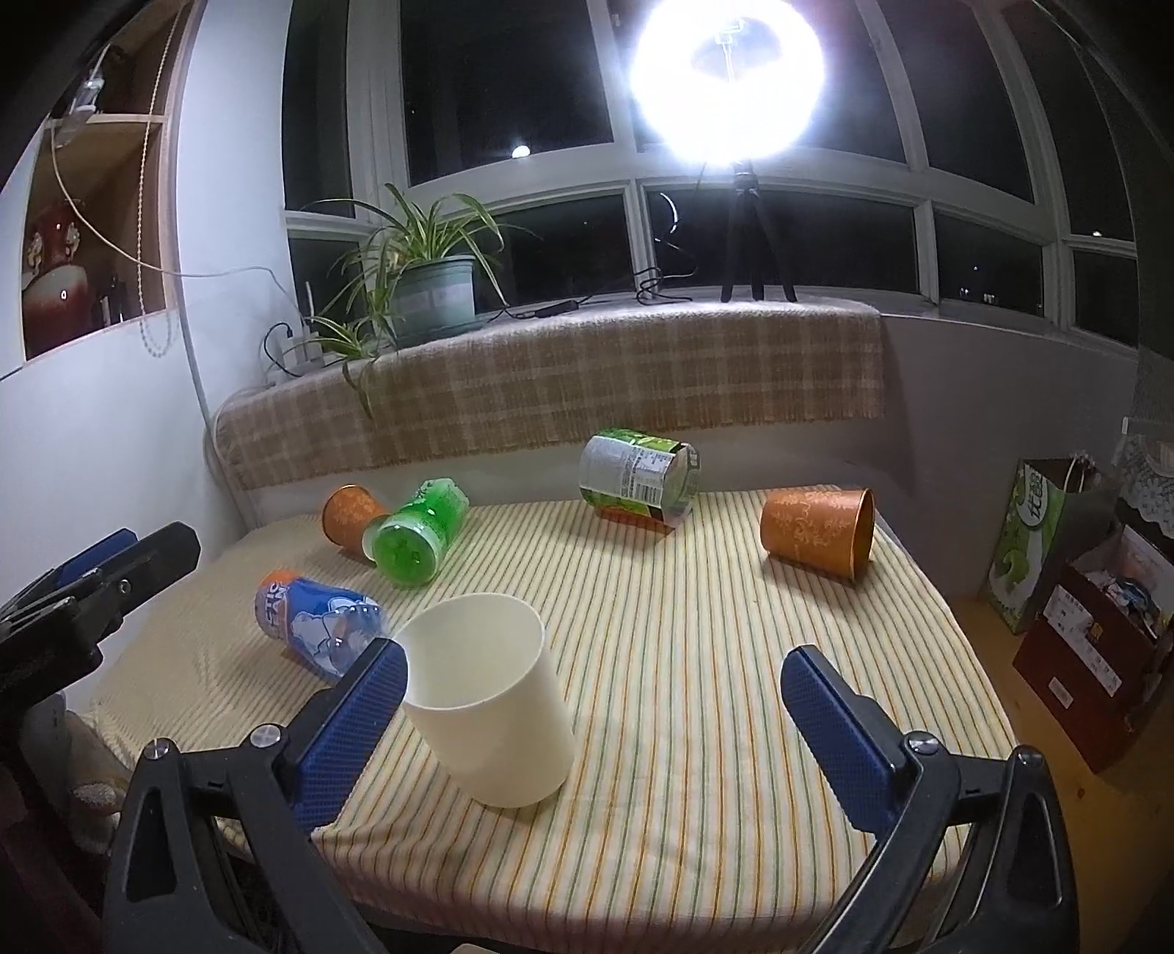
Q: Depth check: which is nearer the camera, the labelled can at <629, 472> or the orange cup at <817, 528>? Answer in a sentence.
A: It's the orange cup.
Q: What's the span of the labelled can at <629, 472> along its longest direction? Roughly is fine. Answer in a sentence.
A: I make the labelled can at <629, 472> about 12 cm.
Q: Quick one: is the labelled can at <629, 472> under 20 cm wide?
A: yes
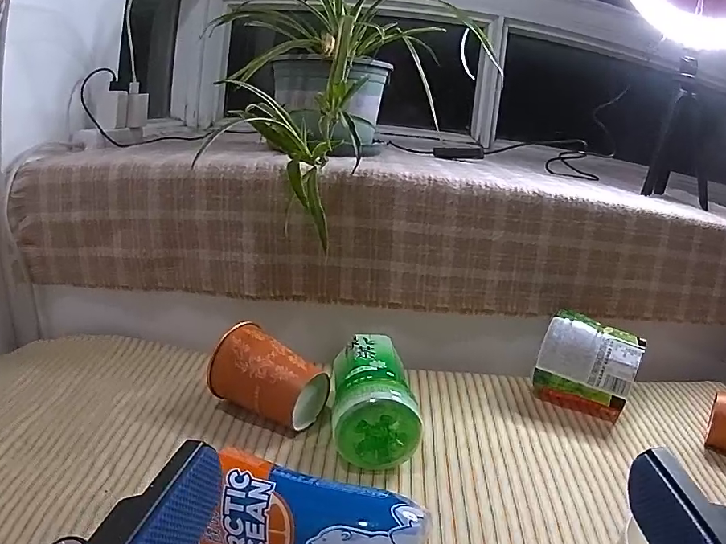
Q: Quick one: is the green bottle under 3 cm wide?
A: no
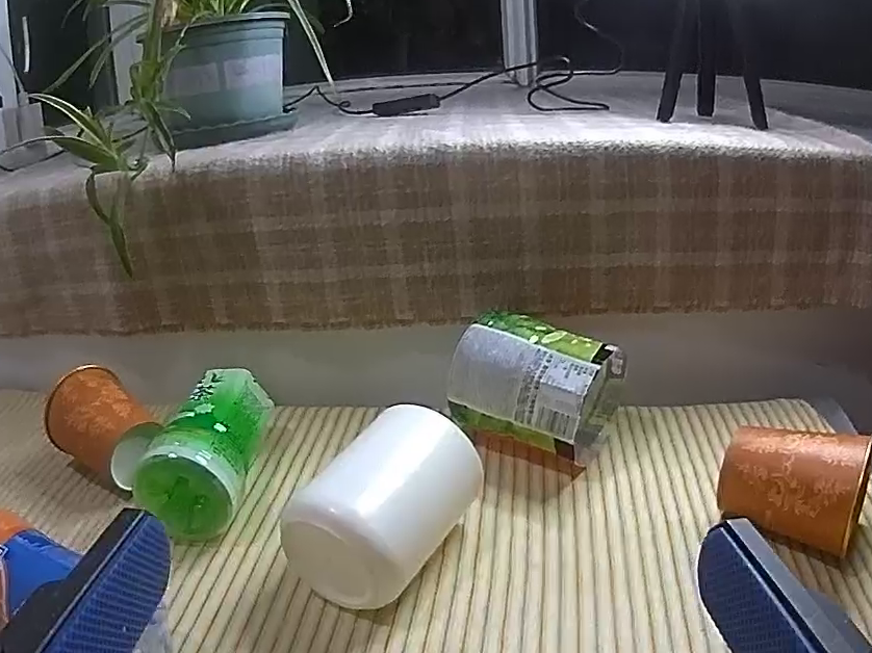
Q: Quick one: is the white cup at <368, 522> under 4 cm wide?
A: no
